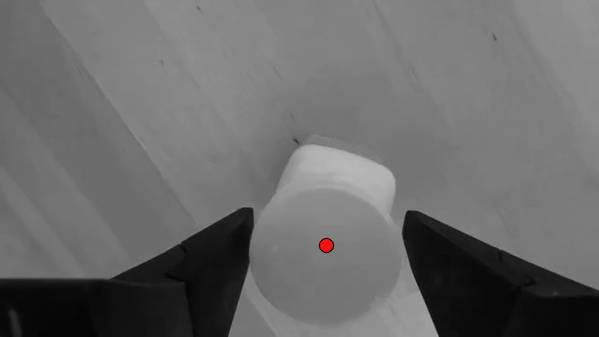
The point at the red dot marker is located 3.5cm from the end effector's fingertips.
